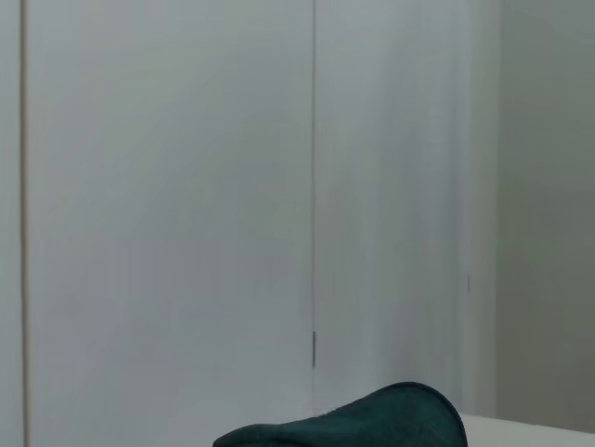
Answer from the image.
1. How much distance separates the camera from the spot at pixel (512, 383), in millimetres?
1740 millimetres
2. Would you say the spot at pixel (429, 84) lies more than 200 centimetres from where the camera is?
no
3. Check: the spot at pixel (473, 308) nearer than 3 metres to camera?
yes
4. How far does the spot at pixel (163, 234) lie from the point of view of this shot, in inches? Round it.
18 inches
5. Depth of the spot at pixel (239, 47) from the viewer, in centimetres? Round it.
54 centimetres
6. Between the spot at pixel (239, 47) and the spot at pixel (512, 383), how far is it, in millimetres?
1542 millimetres
